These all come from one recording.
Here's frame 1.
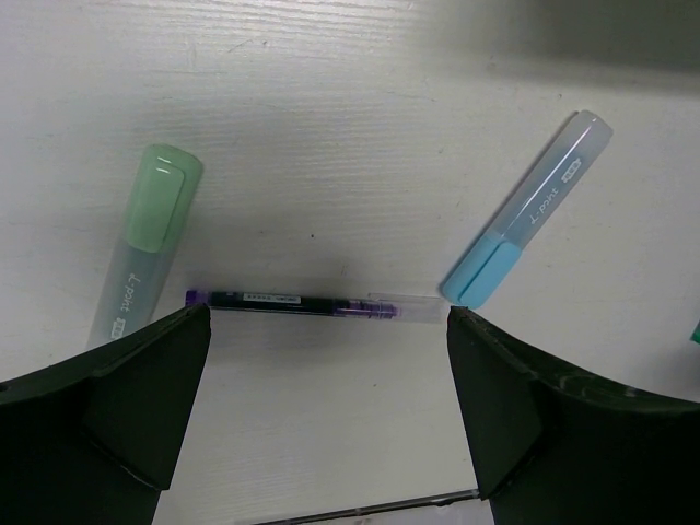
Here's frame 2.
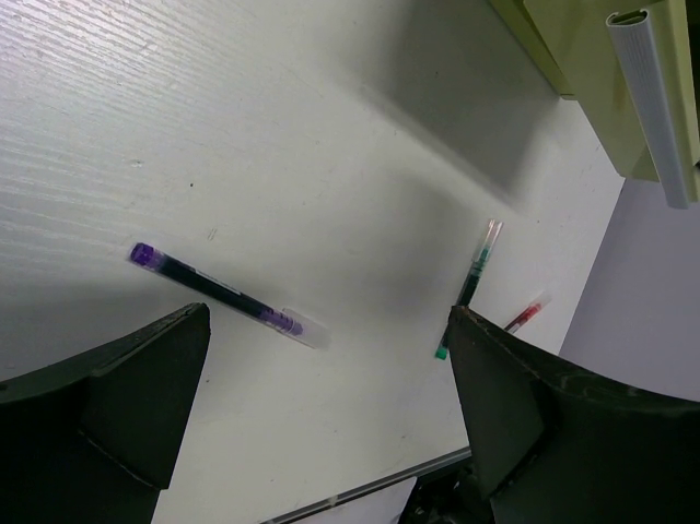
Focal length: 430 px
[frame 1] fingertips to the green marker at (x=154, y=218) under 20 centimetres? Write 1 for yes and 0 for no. 1
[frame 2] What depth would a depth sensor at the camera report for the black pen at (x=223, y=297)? 22.7 centimetres from the camera.
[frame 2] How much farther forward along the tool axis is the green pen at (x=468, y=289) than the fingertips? Around 15.9 centimetres to go.
